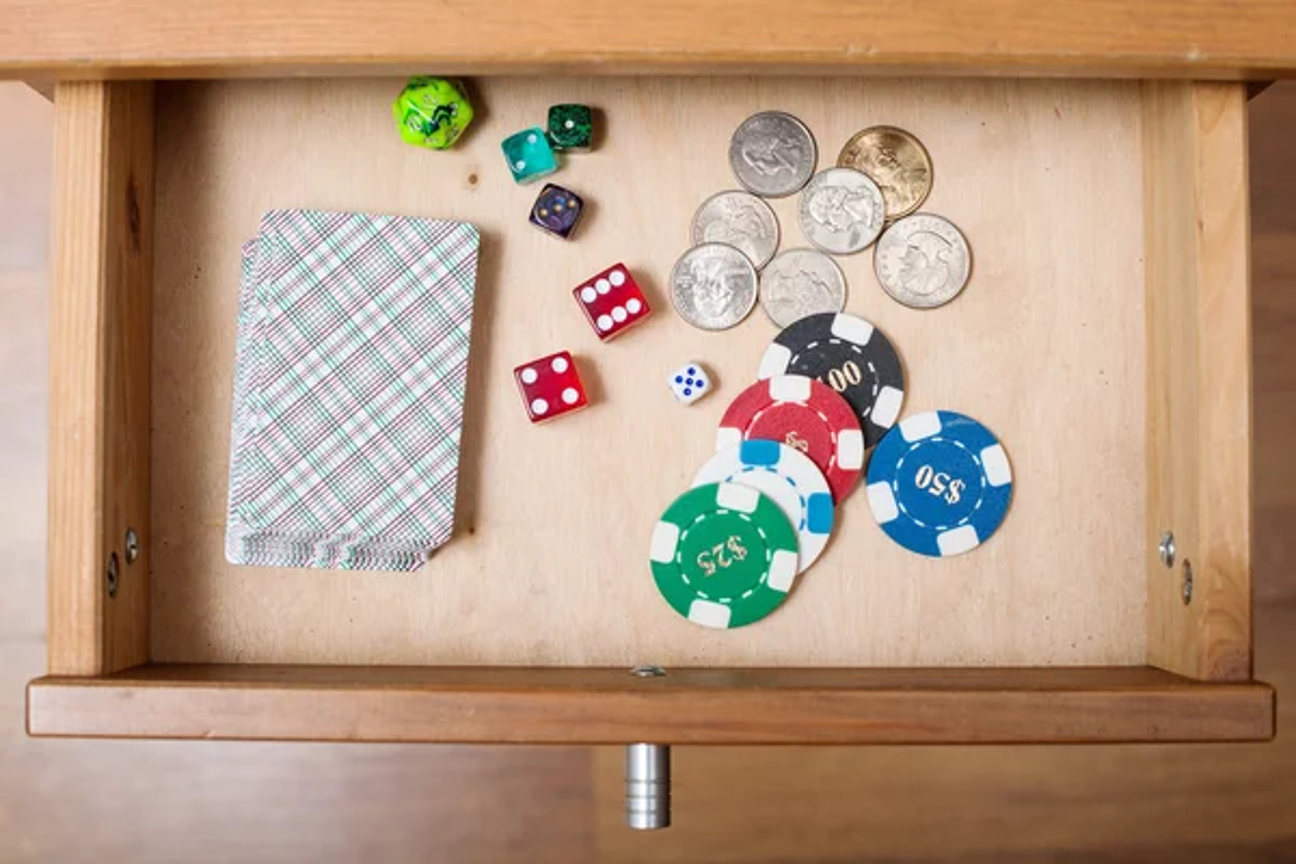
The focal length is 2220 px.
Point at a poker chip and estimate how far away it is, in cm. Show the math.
Position in the image: (724, 556)
Edges: (653, 532), (793, 579)
Size in pixels = sqrt((793 - 653)^2 + (579 - 532)^2) = 148 px
True size: about 4.0 cm
Distance = focal length * true size / size in pixels = 2220 * 4.0 / 148 = 60.0 cm
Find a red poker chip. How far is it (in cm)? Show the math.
Position in the image: (800, 426)
Edges: (737, 398), (862, 454)
Size in pixels = sqrt((862 - 737)^2 + (454 - 398)^2) = 137 px
True size: about 3.7 cm
Distance = focal length * true size / size in pixels = 2220 * 3.7 / 137 = 60.0 cm
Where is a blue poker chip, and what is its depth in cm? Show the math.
Position in the image: (940, 484)
Edges: (893, 538), (986, 428)
Size in pixels = sqrt((986 - 893)^2 + (538 - 428)^2) = 144 px
True size: about 3.9 cm
Distance = focal length * true size / size in pixels = 2220 * 3.9 / 144 = 60.1 cm
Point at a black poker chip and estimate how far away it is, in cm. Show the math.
Position in the image: (843, 366)
Edges: (785, 329), (903, 402)
Size in pixels = sqrt((903 - 785)^2 + (402 - 329)^2) = 139 px
True size: about 3.8 cm
Distance = focal length * true size / size in pixels = 2220 * 3.8 / 139 = 60.7 cm
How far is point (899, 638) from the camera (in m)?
0.600
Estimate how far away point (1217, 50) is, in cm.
54.3
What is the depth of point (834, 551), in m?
0.601
